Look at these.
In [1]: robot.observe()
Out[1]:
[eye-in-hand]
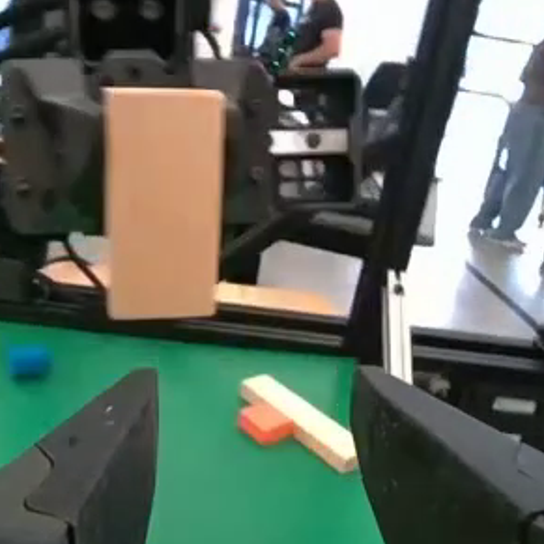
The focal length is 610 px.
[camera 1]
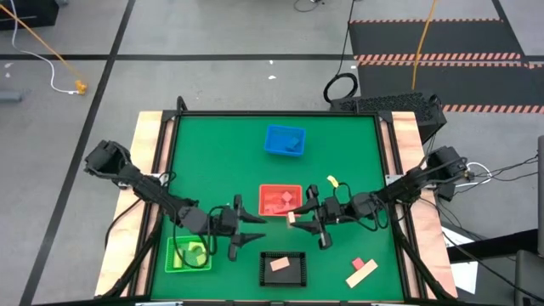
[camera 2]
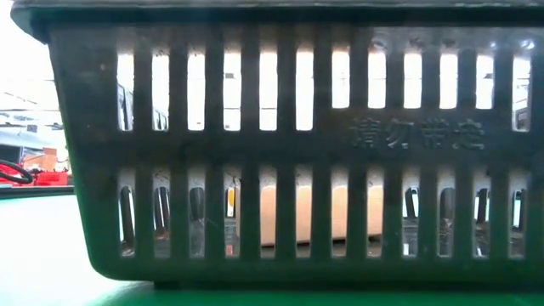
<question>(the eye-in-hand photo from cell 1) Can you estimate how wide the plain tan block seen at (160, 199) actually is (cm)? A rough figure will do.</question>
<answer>3 cm.</answer>
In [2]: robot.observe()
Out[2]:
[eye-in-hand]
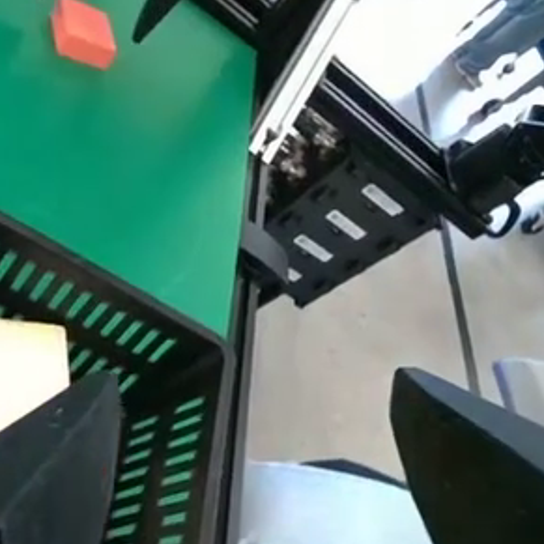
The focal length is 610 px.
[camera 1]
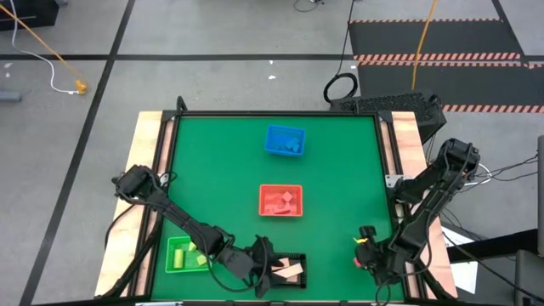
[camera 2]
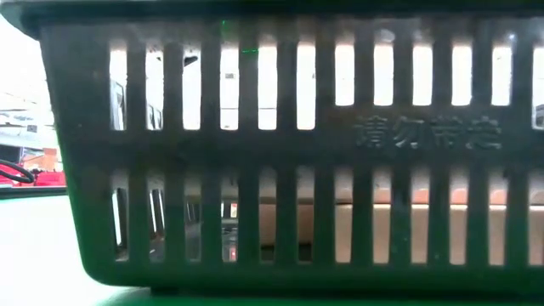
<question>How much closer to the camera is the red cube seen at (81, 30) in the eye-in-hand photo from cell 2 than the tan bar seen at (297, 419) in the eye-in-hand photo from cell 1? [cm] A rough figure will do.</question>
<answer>15 cm.</answer>
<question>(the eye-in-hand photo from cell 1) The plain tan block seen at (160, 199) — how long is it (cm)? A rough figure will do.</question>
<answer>6 cm.</answer>
